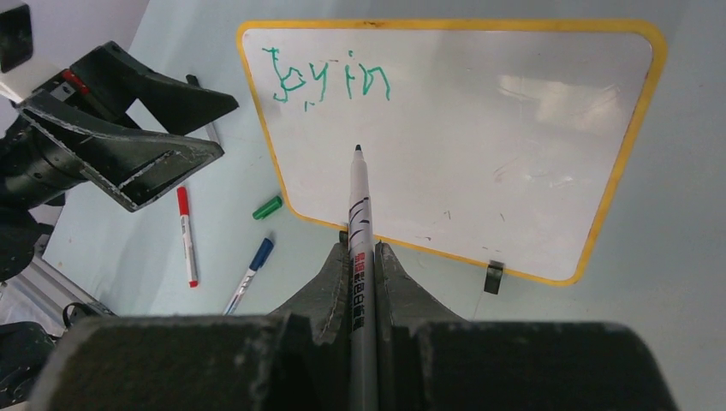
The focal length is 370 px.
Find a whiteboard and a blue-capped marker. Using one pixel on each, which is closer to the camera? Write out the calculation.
Whiteboard: pixel (490, 109), depth ≈ 24.9 cm
Blue-capped marker: pixel (265, 247), depth ≈ 44.8 cm
Compare the depths: 24.9 < 44.8
Answer: whiteboard
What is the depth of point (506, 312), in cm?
34.6
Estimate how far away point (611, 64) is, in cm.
20.4
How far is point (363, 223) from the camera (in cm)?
14.3
